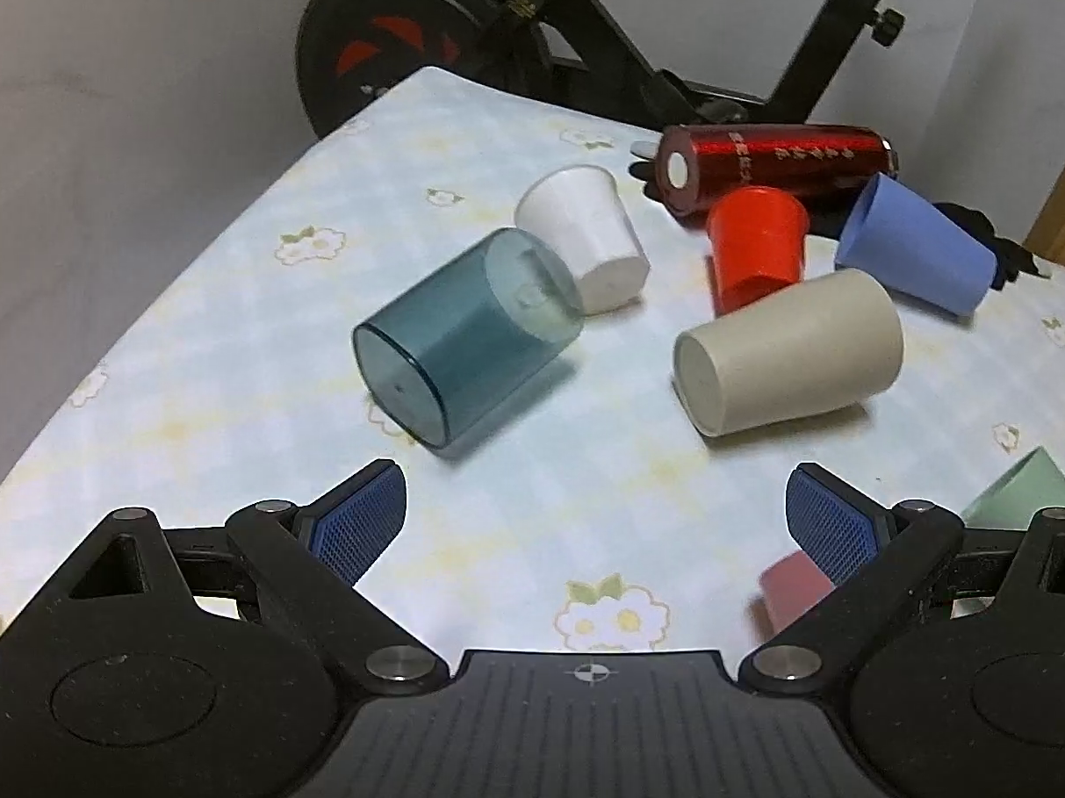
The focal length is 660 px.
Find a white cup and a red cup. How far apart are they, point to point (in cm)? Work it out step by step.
White cup: at (588, 233), depth: about 35.3 cm
Red cup: at (756, 248), depth: about 37.1 cm
Gap across the image: about 9.5 cm
Depth gap = 37.1 - 35.3 = 1.8 cm
Total distance = sqrt(gap across the image^2 + depth gap^2) = sqrt(9.5^2 + 1.8^2) = 9.7 cm
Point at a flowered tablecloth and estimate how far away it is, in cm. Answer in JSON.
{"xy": [255, 389], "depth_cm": 30.4}
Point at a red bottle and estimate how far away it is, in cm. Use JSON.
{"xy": [774, 161], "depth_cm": 44.3}
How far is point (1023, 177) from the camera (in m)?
0.67
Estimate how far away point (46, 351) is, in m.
0.67
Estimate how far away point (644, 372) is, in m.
0.35
